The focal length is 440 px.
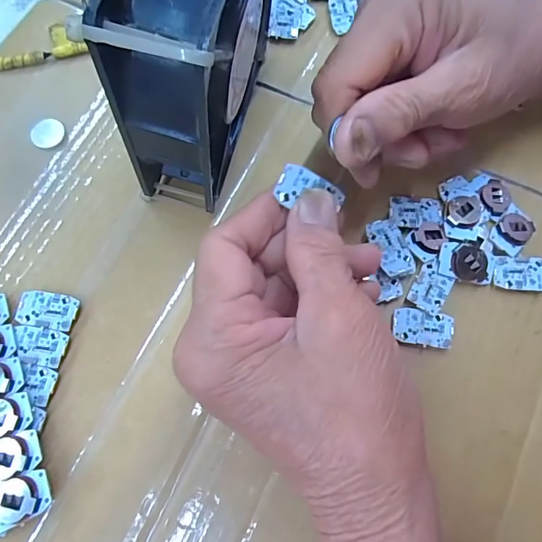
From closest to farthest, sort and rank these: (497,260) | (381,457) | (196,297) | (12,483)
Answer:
1. (381,457)
2. (196,297)
3. (12,483)
4. (497,260)

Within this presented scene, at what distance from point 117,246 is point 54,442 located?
101mm

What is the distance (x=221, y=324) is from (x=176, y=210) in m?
0.12

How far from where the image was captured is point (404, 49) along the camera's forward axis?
6.86 inches

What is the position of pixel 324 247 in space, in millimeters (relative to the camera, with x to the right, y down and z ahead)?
(20, -9, 159)

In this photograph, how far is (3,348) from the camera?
21.2 cm

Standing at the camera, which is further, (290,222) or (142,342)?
(142,342)

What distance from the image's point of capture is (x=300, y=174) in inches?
7.17

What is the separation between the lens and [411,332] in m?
0.22

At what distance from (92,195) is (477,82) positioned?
19.9 cm

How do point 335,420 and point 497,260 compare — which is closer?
point 335,420

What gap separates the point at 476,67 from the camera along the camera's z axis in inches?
6.77

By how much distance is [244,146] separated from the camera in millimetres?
258

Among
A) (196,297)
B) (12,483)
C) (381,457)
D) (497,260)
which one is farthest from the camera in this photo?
(497,260)

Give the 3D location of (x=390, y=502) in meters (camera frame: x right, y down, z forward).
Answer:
(0.036, 0.069, 0.130)

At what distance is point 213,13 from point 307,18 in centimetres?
17.1

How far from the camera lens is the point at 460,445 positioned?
8.16 inches

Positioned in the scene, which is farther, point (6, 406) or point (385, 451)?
point (6, 406)

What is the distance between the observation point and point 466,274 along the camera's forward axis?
224mm

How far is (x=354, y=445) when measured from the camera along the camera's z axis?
0.13m

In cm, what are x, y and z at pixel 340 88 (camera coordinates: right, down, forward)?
(2.8, -7.4, 17.6)

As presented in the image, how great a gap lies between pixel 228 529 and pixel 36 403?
0.11 m

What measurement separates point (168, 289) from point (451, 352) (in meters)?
0.15
